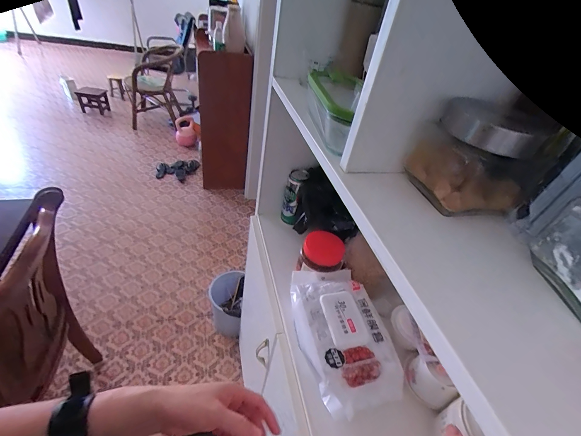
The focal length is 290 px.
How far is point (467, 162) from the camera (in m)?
0.27
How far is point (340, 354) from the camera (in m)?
0.54
